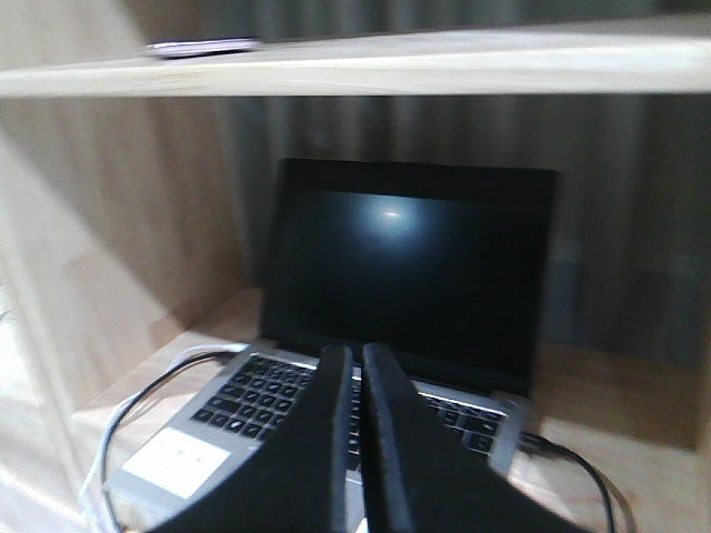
Pixel x=579, y=493 sits 0.427 meters from the camera.
Pixel x=406, y=107 sits 0.667 meters from the camera.
Pixel x=111, y=415 sits 0.558 meters from the camera.
Pixel x=570, y=310 sits 0.627 meters from the camera.
Pixel x=31, y=302 sits 0.513 meters from the camera.
Pixel x=168, y=386 sits 0.589 meters from the camera.
Measured from the camera, pixel x=218, y=229 is 0.733 meters away.
Pixel x=218, y=229 and pixel x=579, y=493 are 0.516 meters apart.
